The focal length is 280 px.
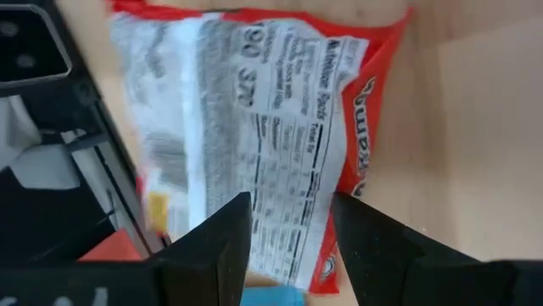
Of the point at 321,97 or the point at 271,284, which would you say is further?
the point at 271,284

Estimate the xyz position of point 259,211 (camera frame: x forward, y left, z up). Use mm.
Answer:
(114, 4, -23)

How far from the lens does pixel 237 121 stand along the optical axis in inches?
4.17

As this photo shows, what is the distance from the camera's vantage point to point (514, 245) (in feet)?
0.34

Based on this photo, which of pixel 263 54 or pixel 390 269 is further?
pixel 263 54

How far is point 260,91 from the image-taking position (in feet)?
0.33

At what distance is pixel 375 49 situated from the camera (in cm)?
9.1

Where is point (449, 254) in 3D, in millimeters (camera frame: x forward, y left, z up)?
(60, -40, -22)

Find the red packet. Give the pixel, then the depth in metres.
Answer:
(255,111), 0.102 metres

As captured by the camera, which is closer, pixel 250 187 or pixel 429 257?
pixel 429 257

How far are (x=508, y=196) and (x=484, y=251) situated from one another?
0.087ft

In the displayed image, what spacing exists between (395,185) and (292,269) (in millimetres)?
57

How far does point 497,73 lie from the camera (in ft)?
0.28

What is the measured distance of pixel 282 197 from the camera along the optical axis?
0.11 metres

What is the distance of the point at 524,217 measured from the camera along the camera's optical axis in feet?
0.32

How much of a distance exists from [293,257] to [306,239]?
0.035 feet

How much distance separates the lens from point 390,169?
0.12 m
